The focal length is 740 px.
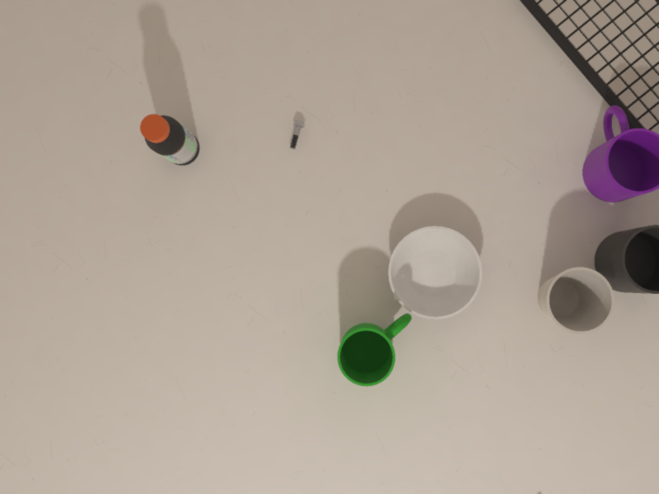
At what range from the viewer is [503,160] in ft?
3.05

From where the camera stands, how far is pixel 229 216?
94.5 centimetres

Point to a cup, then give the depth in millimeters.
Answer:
(577,300), 914 millimeters

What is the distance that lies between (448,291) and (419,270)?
0.04 metres

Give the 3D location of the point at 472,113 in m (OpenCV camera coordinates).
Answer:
(0.181, -0.170, 0.935)

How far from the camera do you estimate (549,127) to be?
93.0cm

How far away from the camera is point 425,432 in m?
0.92

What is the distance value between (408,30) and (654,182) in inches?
13.91

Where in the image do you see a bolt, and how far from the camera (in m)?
(296,132), 0.935 m

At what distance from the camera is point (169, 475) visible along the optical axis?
0.93m

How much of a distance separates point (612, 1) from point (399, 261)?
16.50 inches

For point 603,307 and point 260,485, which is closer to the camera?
point 603,307

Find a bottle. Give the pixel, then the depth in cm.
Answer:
[170, 139], 84.3 cm

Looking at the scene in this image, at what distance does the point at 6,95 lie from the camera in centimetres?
96.7

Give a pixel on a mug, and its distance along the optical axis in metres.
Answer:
(369, 351), 0.924 metres

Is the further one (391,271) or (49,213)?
(49,213)

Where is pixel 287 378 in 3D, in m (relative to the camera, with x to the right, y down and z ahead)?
(-0.052, 0.166, 0.932)

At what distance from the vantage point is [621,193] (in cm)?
84.9

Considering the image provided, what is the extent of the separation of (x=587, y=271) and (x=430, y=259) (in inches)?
7.48

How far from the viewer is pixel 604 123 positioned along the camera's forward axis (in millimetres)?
899
